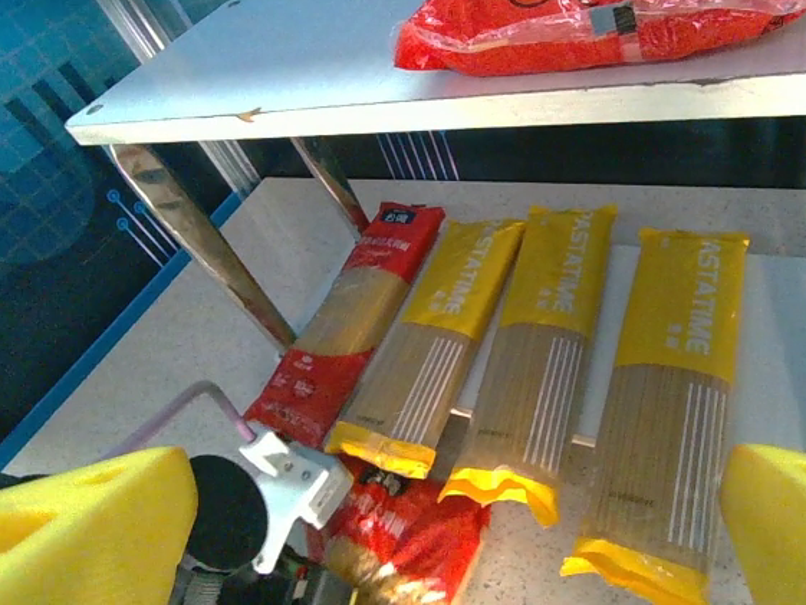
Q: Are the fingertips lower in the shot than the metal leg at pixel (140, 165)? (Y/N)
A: Y
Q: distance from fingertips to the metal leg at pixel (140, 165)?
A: 40.1 cm
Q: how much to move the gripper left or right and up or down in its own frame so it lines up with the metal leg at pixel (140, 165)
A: left: 22.7 cm and down: 4.3 cm
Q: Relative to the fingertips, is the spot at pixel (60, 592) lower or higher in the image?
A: lower
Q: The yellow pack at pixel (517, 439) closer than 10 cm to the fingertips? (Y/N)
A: N
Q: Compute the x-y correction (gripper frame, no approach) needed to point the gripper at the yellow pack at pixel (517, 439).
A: right: 4.7 cm and down: 21.1 cm
